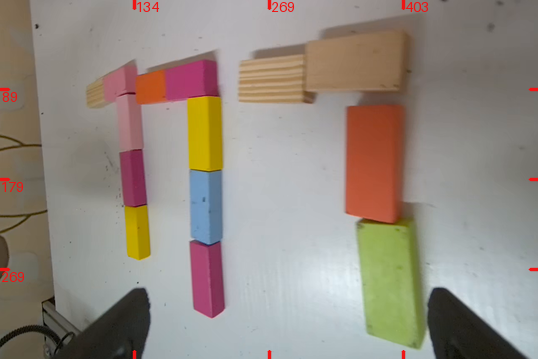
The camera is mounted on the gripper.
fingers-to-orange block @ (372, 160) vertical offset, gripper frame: Up 1.1 centimetres.
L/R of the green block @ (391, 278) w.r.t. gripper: Right.
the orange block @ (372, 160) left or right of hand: Right.
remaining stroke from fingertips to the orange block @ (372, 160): 7.5 centimetres.
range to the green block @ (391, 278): 15.5 centimetres.
